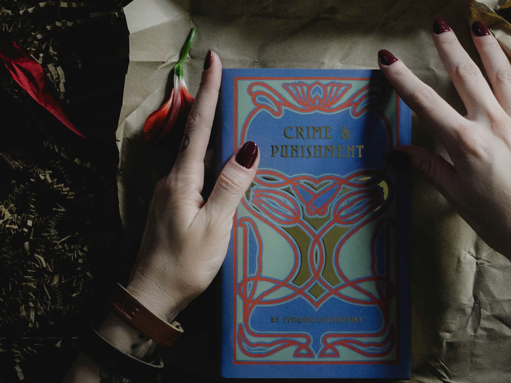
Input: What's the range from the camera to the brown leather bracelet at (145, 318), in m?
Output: The brown leather bracelet at (145, 318) sits about 0.315 metres away.
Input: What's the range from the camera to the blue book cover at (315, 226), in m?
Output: The blue book cover at (315, 226) sits about 0.341 metres away.
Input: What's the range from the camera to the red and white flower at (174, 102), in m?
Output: The red and white flower at (174, 102) sits about 0.348 metres away.
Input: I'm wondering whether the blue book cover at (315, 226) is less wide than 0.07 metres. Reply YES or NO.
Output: NO
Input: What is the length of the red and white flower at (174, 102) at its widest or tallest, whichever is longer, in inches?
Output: That's around 3.5 inches.
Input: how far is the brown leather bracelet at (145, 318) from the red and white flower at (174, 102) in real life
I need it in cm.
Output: Roughly 15.2 centimetres in a straight line.
